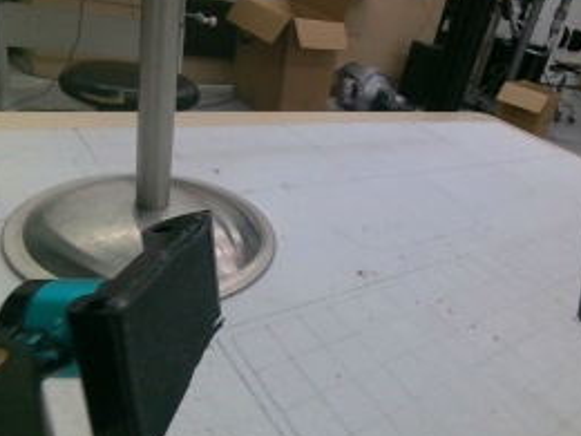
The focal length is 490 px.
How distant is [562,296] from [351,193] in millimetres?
180

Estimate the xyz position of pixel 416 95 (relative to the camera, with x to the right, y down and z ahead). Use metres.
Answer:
(0.855, -0.829, 3.186)

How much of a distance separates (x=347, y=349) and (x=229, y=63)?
267.9 centimetres

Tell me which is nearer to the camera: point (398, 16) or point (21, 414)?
point (21, 414)

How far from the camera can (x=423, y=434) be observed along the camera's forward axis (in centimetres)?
20.6

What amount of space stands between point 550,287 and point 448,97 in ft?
4.214

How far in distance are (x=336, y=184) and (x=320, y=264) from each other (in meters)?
0.126

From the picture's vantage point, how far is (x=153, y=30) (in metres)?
0.245

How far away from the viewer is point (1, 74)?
1.794m

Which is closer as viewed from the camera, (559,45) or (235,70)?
(235,70)

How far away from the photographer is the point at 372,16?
9.680 feet

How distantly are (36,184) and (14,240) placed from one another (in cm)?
7.5

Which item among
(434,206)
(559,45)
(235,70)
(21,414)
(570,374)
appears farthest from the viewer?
(559,45)

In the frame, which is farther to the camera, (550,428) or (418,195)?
(418,195)

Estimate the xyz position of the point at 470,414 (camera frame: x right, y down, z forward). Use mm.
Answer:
(85, 93, 219)

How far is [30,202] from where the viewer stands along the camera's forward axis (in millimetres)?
309

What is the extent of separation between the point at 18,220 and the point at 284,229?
15.5 cm

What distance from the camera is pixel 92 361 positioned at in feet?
0.221

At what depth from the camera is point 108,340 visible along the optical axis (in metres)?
0.066

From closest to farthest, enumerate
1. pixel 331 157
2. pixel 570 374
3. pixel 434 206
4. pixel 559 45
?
pixel 570 374 < pixel 434 206 < pixel 331 157 < pixel 559 45

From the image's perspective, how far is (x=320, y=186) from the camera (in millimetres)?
407

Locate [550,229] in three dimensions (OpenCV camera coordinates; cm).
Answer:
(23.7, 1.0, 41.4)

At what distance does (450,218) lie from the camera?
15.73 inches
